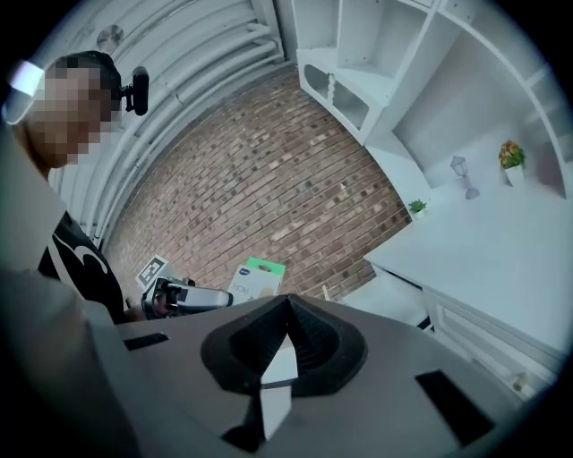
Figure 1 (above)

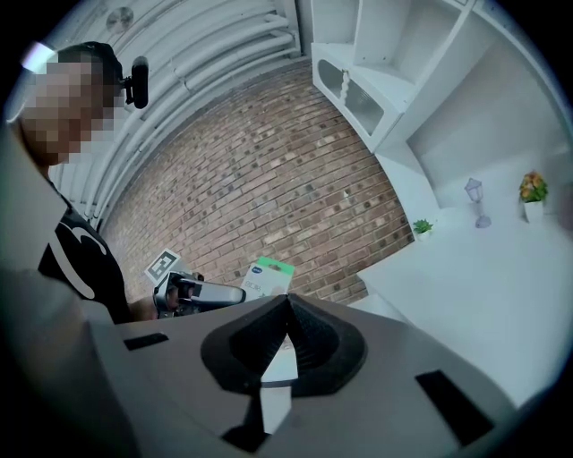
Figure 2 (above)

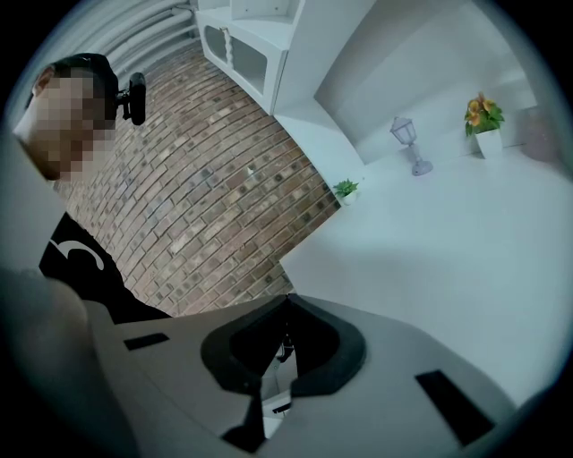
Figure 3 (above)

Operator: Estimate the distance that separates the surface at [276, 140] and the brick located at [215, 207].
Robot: 43.6 cm
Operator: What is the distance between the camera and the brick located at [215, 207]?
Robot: 56.3 cm
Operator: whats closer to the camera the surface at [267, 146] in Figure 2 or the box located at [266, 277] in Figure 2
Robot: the box located at [266, 277] in Figure 2
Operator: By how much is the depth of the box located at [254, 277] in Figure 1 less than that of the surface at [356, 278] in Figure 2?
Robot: 49.8 cm
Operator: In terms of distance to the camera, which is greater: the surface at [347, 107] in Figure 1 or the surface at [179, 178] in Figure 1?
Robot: the surface at [179, 178] in Figure 1
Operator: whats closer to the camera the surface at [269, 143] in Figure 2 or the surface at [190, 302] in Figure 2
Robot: the surface at [190, 302] in Figure 2
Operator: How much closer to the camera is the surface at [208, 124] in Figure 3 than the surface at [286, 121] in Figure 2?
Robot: 26.0 cm
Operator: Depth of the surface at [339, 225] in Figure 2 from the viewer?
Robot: 71.5 cm
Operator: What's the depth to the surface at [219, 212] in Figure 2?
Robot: 82.5 cm
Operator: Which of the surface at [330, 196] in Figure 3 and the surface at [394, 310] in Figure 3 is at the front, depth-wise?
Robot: the surface at [394, 310] in Figure 3
